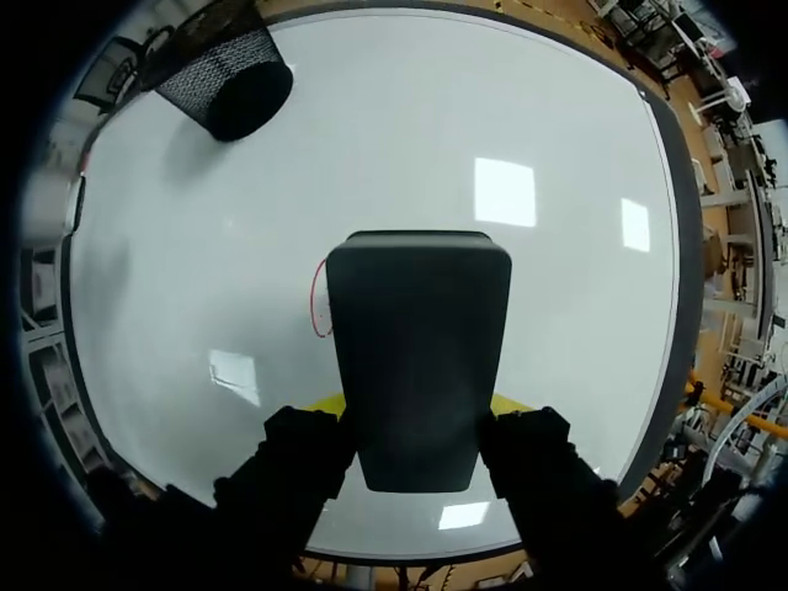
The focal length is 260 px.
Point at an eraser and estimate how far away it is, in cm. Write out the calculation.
Location: (420, 358)
Edges: (337, 361), (498, 361)
Apparent span = 498 - 337 = 161 px
Physical span ≈ 4.9 cm
Distance from the camera = focal length * physical span / apparent span = 260 * 4.9 / 161 = 7.9 cm
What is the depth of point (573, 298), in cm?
16.4
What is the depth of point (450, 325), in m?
0.070
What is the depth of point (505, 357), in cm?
16.4
